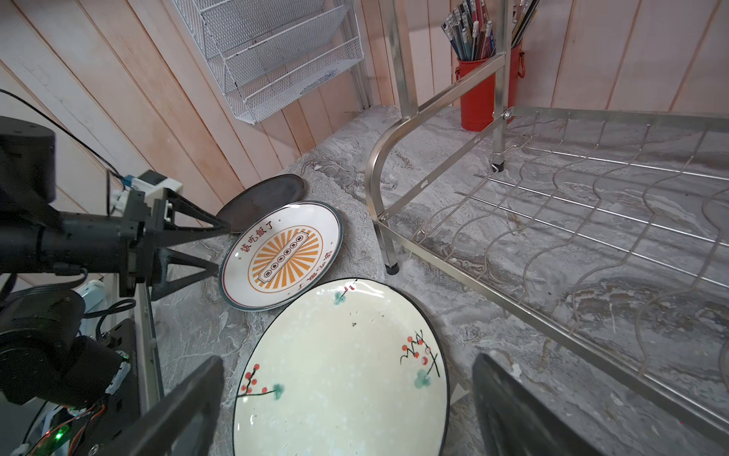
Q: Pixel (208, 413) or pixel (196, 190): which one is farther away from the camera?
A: pixel (196, 190)
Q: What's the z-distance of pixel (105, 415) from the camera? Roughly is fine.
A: 290 mm
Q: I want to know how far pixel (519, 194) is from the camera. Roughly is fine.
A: 342 mm
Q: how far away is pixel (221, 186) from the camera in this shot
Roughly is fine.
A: 648 mm
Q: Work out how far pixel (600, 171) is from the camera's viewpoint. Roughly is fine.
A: 325 mm
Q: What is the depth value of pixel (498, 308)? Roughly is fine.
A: 248 mm
